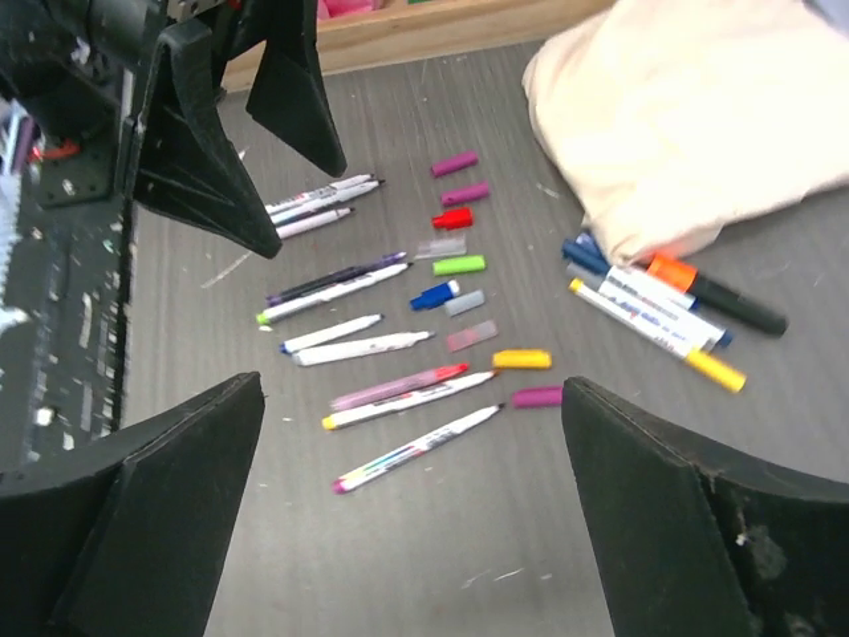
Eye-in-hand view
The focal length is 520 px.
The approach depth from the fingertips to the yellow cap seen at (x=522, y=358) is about 14.8 centimetres.
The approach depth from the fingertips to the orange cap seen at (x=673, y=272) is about 20.6 centimetres.
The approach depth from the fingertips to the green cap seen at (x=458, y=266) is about 22.7 centimetres.
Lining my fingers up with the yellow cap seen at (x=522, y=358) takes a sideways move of 8.0 centimetres right.
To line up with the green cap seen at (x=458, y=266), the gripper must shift right.
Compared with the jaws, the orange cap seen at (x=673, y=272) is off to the right.
